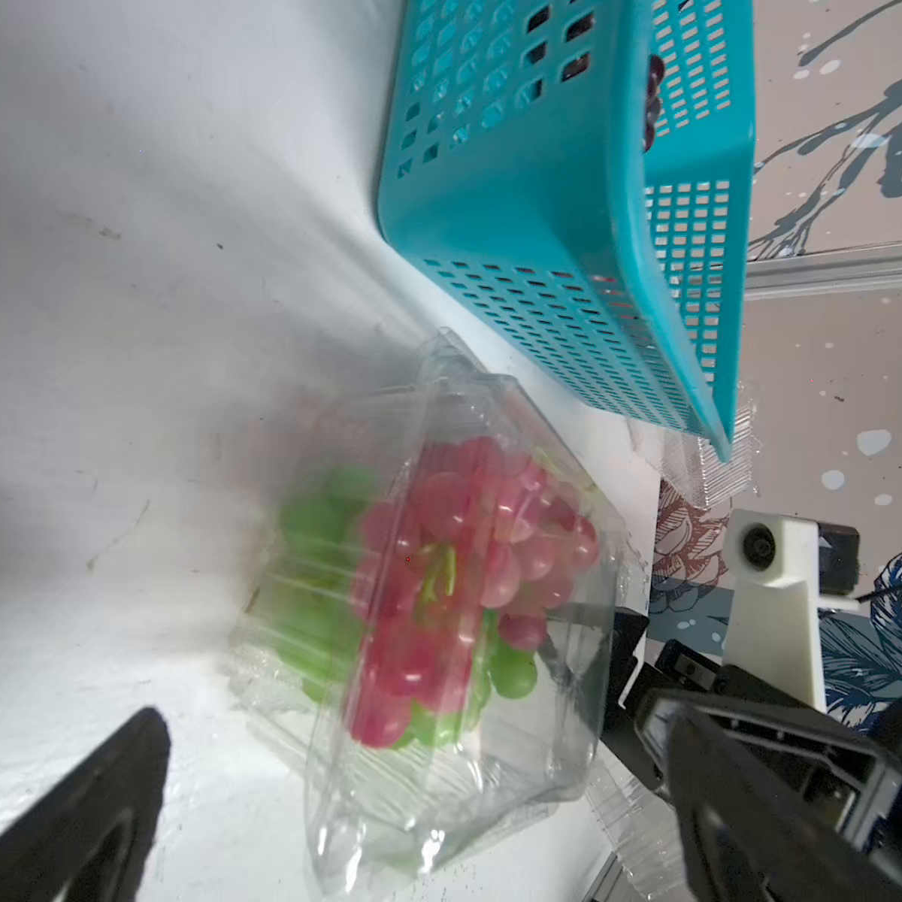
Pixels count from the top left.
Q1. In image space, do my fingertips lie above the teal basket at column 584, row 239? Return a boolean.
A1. False

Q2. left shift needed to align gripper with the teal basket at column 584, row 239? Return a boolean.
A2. False

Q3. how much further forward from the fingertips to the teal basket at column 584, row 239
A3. 0.084 metres

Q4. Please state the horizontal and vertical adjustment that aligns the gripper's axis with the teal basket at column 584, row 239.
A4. Right 0.046 metres, up 0.072 metres

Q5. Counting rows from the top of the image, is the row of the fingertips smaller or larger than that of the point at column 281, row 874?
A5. Smaller

